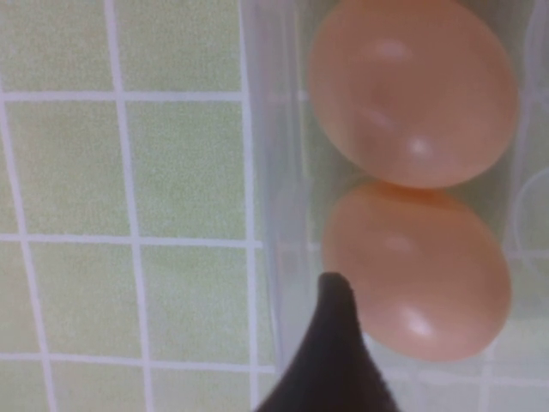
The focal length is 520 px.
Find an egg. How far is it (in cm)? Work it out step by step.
Pixel: (414, 92)
Edges: (310, 93), (517, 93)
Apparent size = 517 − 310 = 207 px
Physical size ≈ 4.9 cm
Distance from the camera = focal length × physical size / apparent size = 520 × 4.9 / 207 = 12.3 cm
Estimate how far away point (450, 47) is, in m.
0.117
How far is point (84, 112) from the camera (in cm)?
16.8
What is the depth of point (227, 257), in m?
0.178
